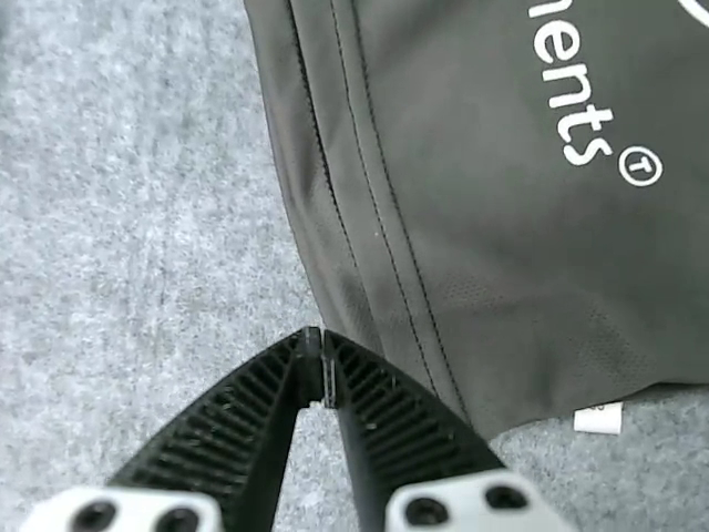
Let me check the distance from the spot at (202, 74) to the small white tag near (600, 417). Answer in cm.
It comes to 16.2 cm.
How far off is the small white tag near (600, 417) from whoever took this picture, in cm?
15.4 cm, roughly.
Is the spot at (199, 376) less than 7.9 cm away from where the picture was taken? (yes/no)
no
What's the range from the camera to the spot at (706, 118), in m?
Looks like 0.144 m.
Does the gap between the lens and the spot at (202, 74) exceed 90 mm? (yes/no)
yes
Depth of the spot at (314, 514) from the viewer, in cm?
It's roughly 16.4 cm from the lens.
